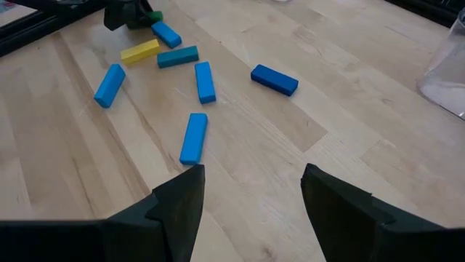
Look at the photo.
Say whether the blue block at <281, 83> is less than 500 mm from the pincer tips. (yes/no)
Yes
Checking alignment with the blue bar at <112, 82>: does the arm go left or right? Reply in plain English.
Left, no doubt.
What tool-frame translation puts the tip on the green rectangular block at <183, 55>? Reply in plain English.
Approximately 100 mm left, 38 mm up and 337 mm forward.
How far left or right should I steer the arm to line up with the yellow block at <147, 49>? Reply in plain English.
Around 170 mm left.
How far does the arm still need to advance before the fingertips are even with the blue bar at <112, 82>? Reply in plain English.
Approximately 299 mm.
How much reach is still needed along the approach axis to get level with the yellow block at <147, 49>? Reply in plain English.
I'd say 361 mm.
